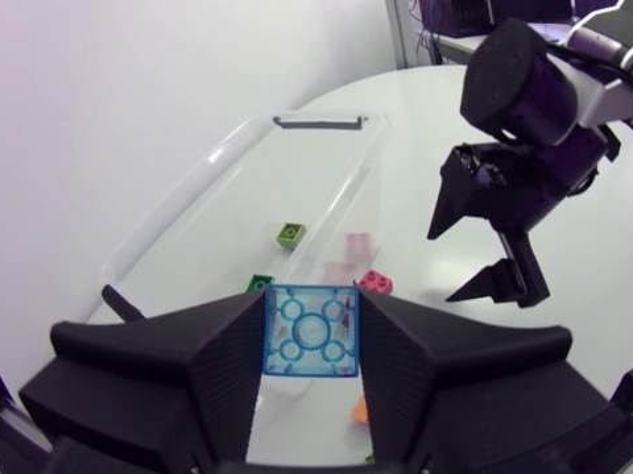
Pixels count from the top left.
Input: In terms of depth, which comes first from the camera: pixel <332, 84> or the blue brick at <311, 335>?
Output: The blue brick at <311, 335> is closer to the camera.
Input: From the camera's point of view, is pixel <77, 235> more than 20 cm away?
Output: Yep
Input: Estimate depth: pixel <214, 165>.
Output: 32.1 cm or so.
Input: Say which is more distant from the camera: pixel <545, 167> or pixel <89, 314>.
Output: Probably pixel <89, 314>.
Input: Judging from the image, how far is pixel <77, 235> from the blue brick at <311, 335>?
Output: About 51.5 cm apart.
